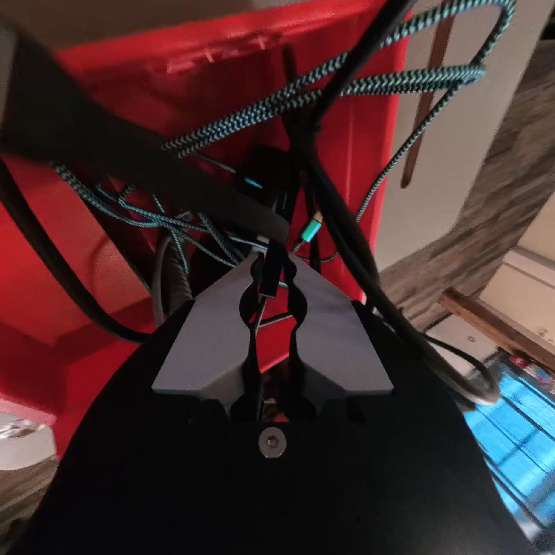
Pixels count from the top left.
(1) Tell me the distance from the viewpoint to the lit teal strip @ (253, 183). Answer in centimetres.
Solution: 15.7 centimetres.
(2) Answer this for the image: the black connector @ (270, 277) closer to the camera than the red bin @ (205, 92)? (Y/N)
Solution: Y.
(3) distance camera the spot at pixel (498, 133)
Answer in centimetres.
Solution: 159.6 centimetres.
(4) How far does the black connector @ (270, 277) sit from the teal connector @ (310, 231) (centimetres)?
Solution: 5.5 centimetres.
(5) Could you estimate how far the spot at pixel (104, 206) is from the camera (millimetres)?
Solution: 112 millimetres.
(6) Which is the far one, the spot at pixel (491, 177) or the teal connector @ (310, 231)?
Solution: The spot at pixel (491, 177).
